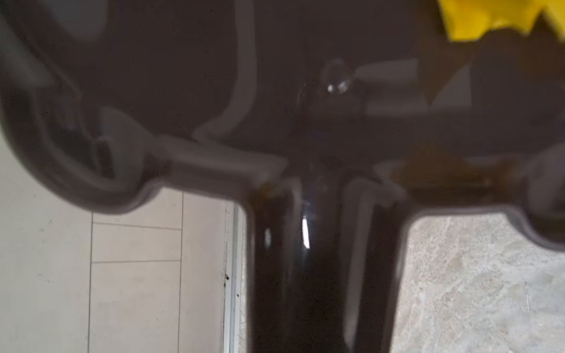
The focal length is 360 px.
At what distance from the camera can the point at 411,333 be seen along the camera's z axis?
353 millimetres

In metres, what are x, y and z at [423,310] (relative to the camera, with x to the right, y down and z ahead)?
(0.150, 0.134, 0.352)

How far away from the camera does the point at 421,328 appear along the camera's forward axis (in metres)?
0.349

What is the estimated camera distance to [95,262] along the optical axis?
36.4 centimetres

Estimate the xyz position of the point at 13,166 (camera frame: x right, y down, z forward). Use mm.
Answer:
(-223, -5, 315)

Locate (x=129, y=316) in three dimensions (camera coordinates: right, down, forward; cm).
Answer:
(-17.0, 14.8, 38.8)

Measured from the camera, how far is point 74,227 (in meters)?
0.351

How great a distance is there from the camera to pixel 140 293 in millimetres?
405

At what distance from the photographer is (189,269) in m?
0.471

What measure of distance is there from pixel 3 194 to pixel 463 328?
43.1 cm

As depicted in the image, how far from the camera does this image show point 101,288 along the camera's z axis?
366mm

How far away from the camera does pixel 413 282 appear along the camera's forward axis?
1.189ft

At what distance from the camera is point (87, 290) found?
353mm

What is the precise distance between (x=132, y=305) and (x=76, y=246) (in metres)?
0.089
